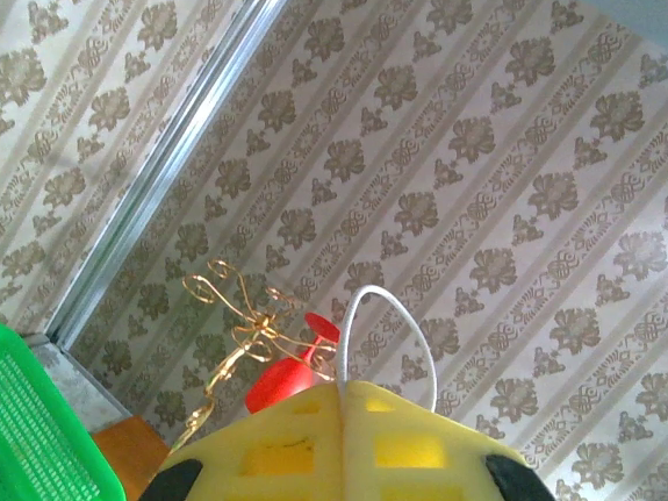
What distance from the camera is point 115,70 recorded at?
59.3cm

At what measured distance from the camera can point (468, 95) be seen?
2.173ft

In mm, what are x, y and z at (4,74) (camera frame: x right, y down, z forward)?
(-356, -189, 481)

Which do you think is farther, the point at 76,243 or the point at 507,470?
the point at 76,243

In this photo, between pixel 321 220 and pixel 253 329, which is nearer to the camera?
pixel 253 329

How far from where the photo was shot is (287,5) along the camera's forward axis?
722 mm

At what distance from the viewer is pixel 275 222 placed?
29.50 inches

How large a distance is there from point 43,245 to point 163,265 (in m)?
0.186

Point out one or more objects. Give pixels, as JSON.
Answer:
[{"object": "white cable", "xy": [346, 329]}]

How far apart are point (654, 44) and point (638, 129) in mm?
114

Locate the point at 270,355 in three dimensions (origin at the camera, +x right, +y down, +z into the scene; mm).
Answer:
(-105, 172, 750)

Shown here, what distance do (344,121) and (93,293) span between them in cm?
55.3

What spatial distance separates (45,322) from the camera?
828 millimetres

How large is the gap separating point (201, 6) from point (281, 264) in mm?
404

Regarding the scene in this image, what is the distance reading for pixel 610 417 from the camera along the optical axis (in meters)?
0.638

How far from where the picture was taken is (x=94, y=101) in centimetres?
60.1

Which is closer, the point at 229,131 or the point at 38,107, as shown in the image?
the point at 38,107

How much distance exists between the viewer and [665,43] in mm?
599
